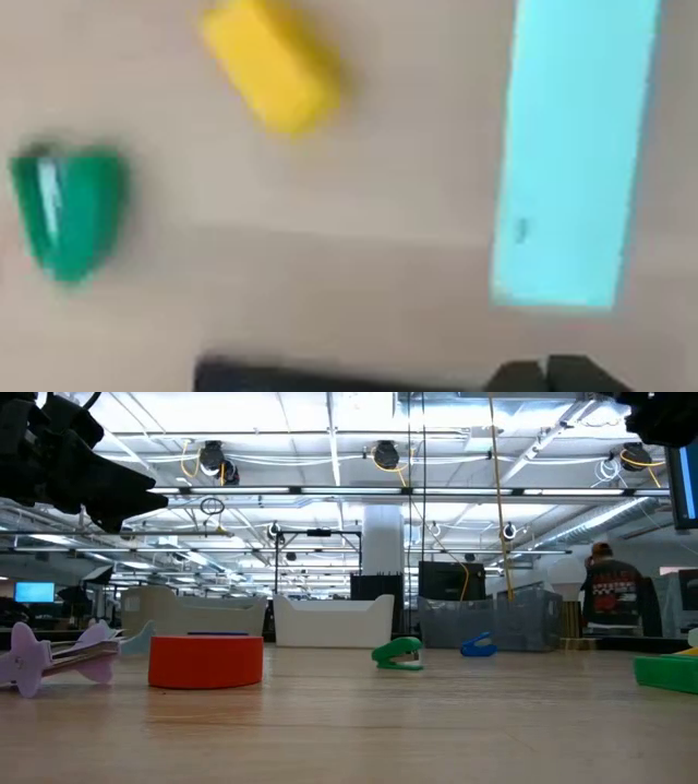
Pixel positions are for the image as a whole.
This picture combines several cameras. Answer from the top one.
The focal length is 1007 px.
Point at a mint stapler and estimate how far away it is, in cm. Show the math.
Position in the image: (587, 14)
Opposite edges: (517, 9), (658, 22)
Size in the image = √((658 - 517)² + (22 - 9)²) = 142 px
Actual size ≈ 2.8 cm
Depth = focal length · actual size / size in the image = 1007 · 2.8 / 142 = 19.9 cm
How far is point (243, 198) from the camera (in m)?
0.282
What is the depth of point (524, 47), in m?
0.199
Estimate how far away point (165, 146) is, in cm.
27.8
